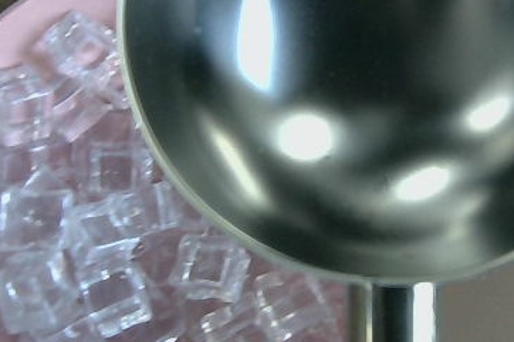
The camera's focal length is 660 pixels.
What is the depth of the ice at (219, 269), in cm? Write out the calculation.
Actual size: about 2.9 cm
Opposite edges: (178, 260), (246, 275)
Size in the image = sqrt((246 - 178)^2 + (275 - 260)^2) = 70 px
Distance from the camera = focal length * actual size / size in the image = 660 * 2.9 / 70 = 27.3 cm
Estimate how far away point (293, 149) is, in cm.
13.3
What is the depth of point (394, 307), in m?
0.109
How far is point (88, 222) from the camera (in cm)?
26.6
